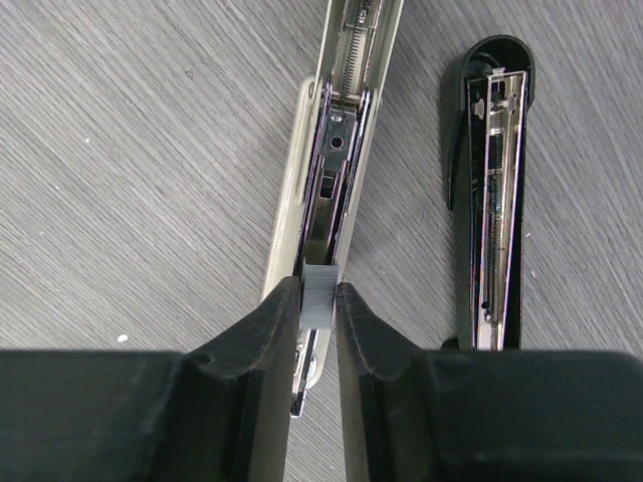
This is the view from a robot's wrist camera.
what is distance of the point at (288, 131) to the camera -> approximately 6.4 inches
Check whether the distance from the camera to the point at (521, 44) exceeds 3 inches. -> yes
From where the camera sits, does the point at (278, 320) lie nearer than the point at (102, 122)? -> yes
